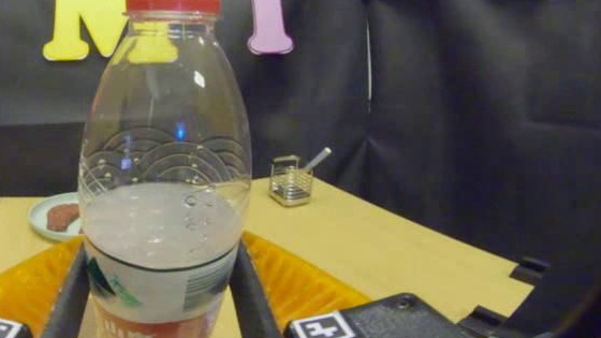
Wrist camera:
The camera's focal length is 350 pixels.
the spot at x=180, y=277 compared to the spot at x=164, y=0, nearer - the spot at x=164, y=0
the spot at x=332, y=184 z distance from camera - 1.29 meters
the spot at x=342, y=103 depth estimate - 1.23 meters
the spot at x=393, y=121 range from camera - 1.26 meters
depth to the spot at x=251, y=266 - 0.13 meters
